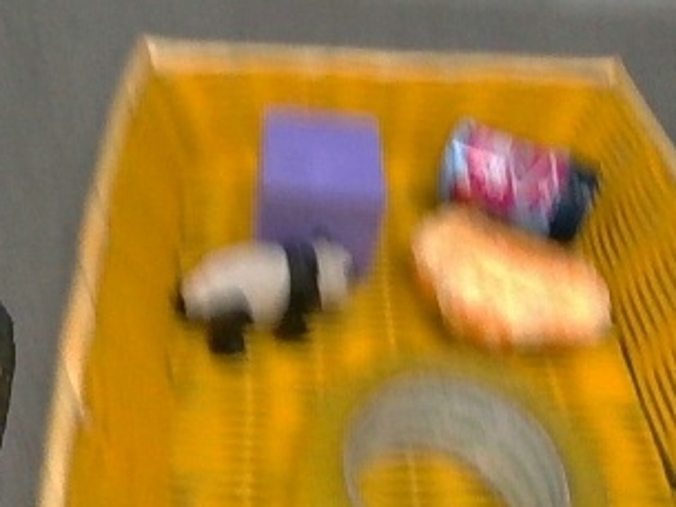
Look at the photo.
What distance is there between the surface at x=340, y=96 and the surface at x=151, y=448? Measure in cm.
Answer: 23.1 centimeters.
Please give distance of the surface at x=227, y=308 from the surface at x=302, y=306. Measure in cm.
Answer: 3.5 centimeters.
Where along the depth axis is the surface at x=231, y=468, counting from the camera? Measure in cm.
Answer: 37.5 centimeters.
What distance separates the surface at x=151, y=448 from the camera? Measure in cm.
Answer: 35.9 centimeters.
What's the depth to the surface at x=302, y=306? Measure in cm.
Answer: 40.4 centimeters.
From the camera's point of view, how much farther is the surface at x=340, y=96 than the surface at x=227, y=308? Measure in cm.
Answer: 10.7 centimeters.
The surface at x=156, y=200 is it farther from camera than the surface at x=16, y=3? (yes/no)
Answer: No.
